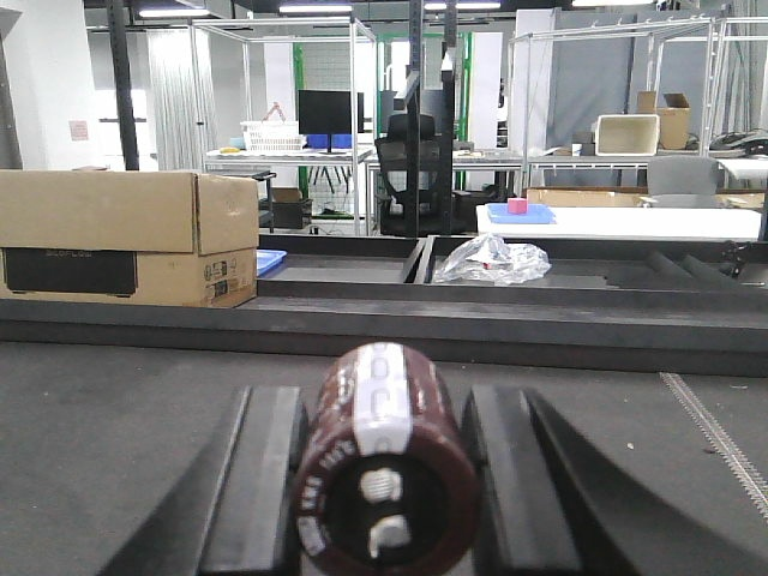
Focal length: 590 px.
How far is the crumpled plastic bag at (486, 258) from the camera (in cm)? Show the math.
True span ≈ 26.6 cm
Opposite edges: (446, 258), (549, 260)
Span in the image = √((549 − 446)² + (260 − 258)²) = 103 px
Distance from the camera = focal length × true span ÷ span in the image = 590 × 26.6 ÷ 103 = 152.4 cm
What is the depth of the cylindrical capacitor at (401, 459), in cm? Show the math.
True span ≈ 2.5 cm
Opposite edges: (303, 459), (468, 459)
Span in the image = 468 − 303 = 165 px
Distance from the camera = focal length × true span ÷ span in the image = 590 × 2.5 ÷ 165 = 8.9 cm
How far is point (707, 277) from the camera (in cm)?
143.7
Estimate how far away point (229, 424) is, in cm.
9.8
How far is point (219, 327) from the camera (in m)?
0.95
